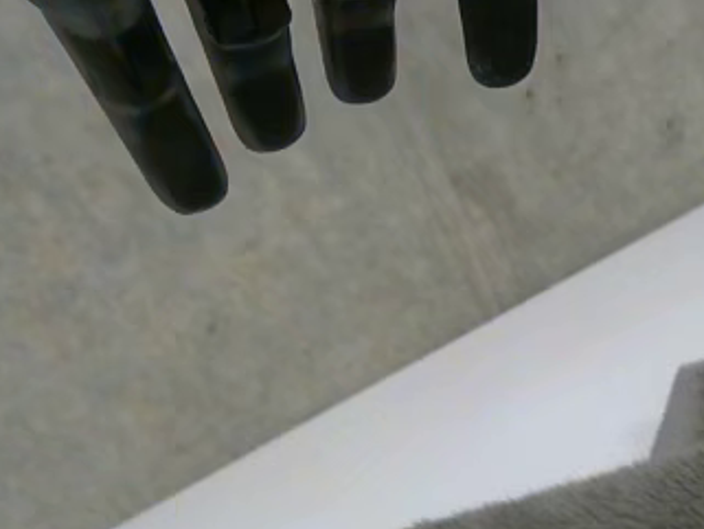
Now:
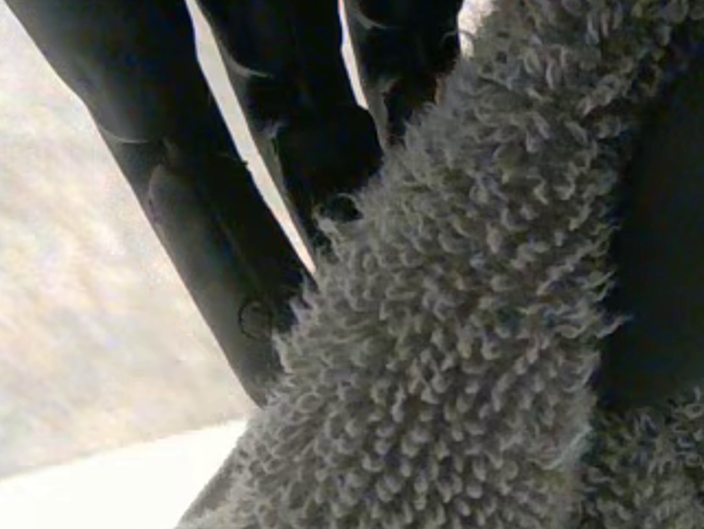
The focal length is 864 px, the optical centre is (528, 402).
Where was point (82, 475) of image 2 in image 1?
[348, 414]
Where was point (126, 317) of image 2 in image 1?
[344, 244]
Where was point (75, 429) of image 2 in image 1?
[325, 369]
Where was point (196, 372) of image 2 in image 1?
[423, 284]
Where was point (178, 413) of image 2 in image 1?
[416, 331]
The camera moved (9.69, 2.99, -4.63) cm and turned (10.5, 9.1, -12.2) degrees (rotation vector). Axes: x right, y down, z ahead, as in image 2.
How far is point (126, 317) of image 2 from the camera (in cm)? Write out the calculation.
Same point in image 1: (344, 244)
Lens distortion: small
Without the rotation = (344, 244) rotated by (-10.5, -9.1, 12.2) degrees = (223, 349)
Parallax in x = 223 − 126 = 97 px
Pixels from centre = 223 − 528 = -305 px
Depth = (focal length × move right − pixels from centre × move ahead) ÷ parallax = (864 × 9.69 − (-305) × (-4.63)) ÷ 97 = (8372.16 − 1412.15) ÷ 97 = 6960.01 ÷ 97 = 71.8 cm
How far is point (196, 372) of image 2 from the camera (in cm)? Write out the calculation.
Same point in image 1: (423, 284)
Lens distortion: small
Without the rotation = (423, 284) rotated by (-10.5, -9.1, 12.2) degrees = (294, 406)
Parallax in x = 294 − 196 = 98 px
Pixels from centre = 294 − 528 = -234 px
Depth = (focal length × move right − pixels from centre × move ahead) ÷ parallax = (864 × 9.69 − (-234) × (-4.63)) ÷ 98 = (8372.16 − 1083.42) ÷ 98 = 7288.74 ÷ 98 = 74.4 cm
